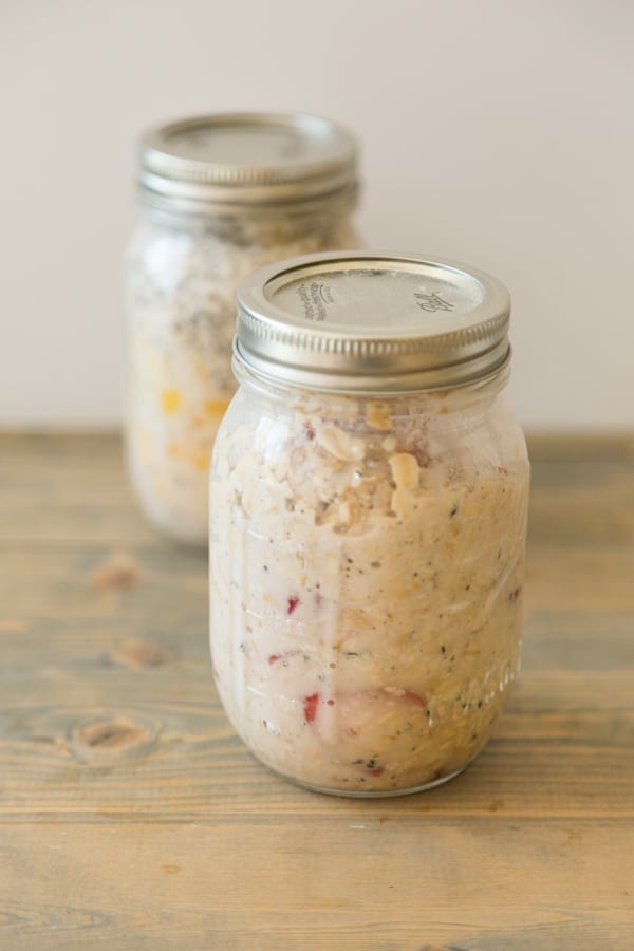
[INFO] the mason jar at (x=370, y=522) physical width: 8.1 centimetres
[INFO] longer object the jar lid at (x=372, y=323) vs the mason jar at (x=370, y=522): The mason jar
